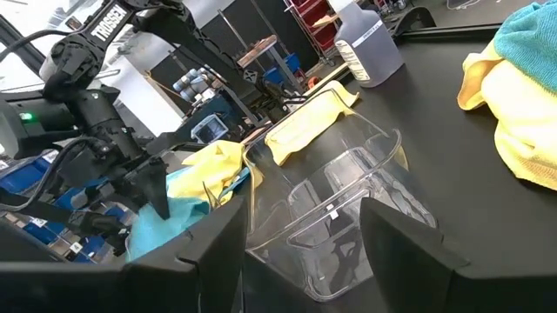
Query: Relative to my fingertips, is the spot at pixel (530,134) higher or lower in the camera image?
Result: The spot at pixel (530,134) is higher in the camera image.
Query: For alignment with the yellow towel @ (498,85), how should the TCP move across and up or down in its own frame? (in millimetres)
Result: The alignment correction needed for the yellow towel @ (498,85) in the gripper frame is 225 mm to the right and 24 mm up.
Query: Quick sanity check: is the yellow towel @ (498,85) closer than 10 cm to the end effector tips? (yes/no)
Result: No.
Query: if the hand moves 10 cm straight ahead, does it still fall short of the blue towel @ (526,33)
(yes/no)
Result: Yes.
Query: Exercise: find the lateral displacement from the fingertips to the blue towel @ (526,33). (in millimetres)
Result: 248 mm to the right to line up with the blue towel @ (526,33).
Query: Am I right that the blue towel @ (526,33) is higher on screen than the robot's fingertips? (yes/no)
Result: Yes.
